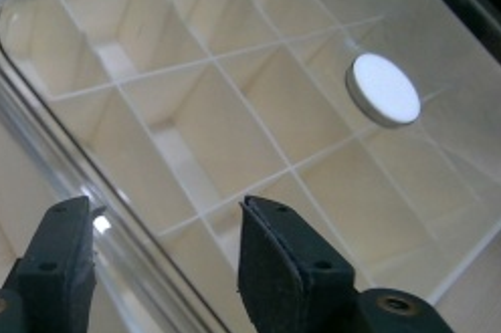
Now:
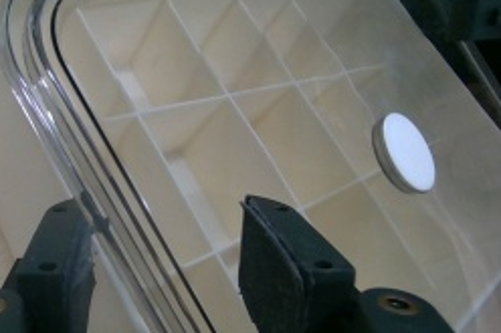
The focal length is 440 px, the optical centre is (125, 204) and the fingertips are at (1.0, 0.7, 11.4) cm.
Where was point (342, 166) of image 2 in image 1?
[337, 123]
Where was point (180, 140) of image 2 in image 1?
[171, 108]
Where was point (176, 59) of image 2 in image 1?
[159, 26]
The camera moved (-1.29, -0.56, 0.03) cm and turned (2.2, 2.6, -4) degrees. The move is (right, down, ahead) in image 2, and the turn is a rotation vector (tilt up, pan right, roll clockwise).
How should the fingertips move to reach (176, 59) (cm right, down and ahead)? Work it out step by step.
Same point in image 1: (159, 26)
Lens distortion: small
Without the rotation = (159, 26) rotated by (-2.2, -2.6, 4) degrees = (150, 48)
Parallax in x = 150 - 176 = -26 px
Pixels from centre = 150 - 125 = 25 px
Depth = (focal length * move right - pixels from centre * move ahead) / parallax = (440 * (-1.29) - 25 * 0.03) / (-26) = (-567.6 - 0.75) / (-26) = -568.35 / (-26) = 21.9 cm
Right of the camera = (x - centre x) * depth / focal length = (176 - 125) * 21.9 / 440 = 2.5 cm
Down from the camera = (y - centre y) * depth / focal length = (59 - 204) * 21.9 / 440 = -7.2 cm
Offset = (right, down, depth) - fingertips = (2.5, -7.2, 21.9) - (1.0, 0.7, 11.4) = (1.5, -7.9, 10.5) cm
Would closing now pinch that exact spot? no
